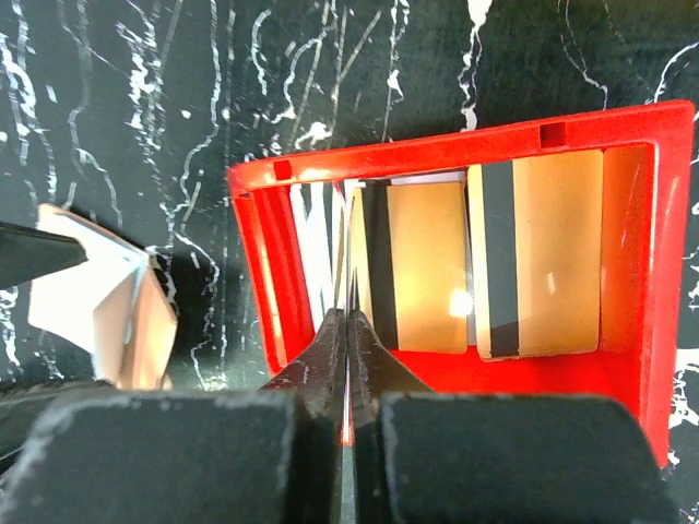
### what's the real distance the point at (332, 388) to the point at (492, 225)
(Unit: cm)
12.8 cm.

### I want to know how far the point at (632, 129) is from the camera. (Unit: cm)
11.7 cm.

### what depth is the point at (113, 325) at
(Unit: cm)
25.7 cm.

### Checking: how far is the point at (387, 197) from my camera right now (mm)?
194 mm.

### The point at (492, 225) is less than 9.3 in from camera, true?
Yes.

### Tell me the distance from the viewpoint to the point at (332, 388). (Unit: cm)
8.2 cm.

